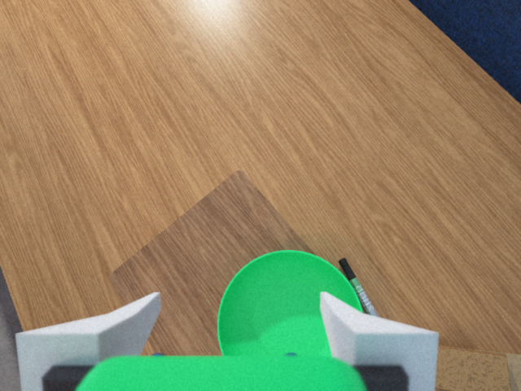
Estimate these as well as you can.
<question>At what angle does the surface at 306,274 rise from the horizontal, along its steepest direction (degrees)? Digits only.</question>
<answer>33</answer>
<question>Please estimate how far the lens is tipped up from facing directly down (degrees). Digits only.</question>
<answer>19</answer>
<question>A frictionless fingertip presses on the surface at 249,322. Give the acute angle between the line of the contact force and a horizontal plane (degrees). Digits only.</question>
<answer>63</answer>
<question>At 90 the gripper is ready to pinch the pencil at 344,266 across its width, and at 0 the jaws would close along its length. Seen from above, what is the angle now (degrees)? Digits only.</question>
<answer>64</answer>
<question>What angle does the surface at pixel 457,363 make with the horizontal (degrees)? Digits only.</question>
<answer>22</answer>
